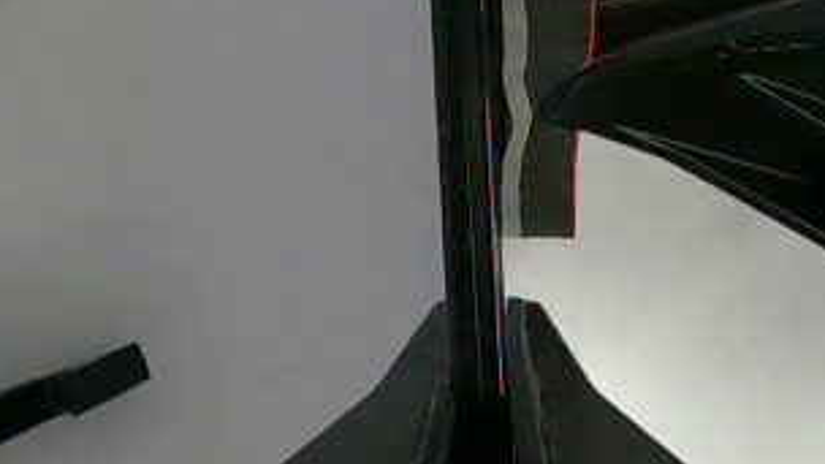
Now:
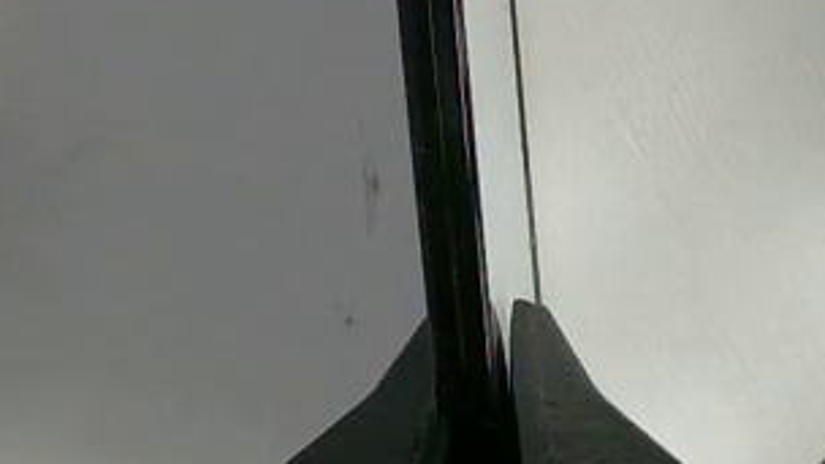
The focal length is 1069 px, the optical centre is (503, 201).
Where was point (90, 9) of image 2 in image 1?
[300, 258]
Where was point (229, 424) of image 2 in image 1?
out of view
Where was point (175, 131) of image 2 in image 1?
[362, 364]
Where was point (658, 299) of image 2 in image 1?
out of view
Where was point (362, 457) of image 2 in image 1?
on the gripper
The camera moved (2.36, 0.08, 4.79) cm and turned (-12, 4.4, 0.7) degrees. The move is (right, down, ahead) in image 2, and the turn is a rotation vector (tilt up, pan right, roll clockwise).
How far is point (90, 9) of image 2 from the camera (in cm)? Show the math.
Match in image 1: (300, 258)
Lens distortion: small
Corrected for the turn = (300, 258) rotated by (12, -4.4, -0.7) degrees = (210, 35)
Disparity in x = 210 - 90 = 120 px
Pixels from centre = 210 - 503 = -293 px
Depth = (focal length * move right - pixels from centre * move ahead) / disparity = (1069 * 2.36 - (-293) * 4.79) / 120 = (2522.84 - (-1403.47)) / 120 = 3926.31 / 120 = 32.7 cm
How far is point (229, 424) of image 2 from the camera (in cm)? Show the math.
Match in image 1: out of view, so can't triangulate
Estimated depth ≈ 35.4 cm
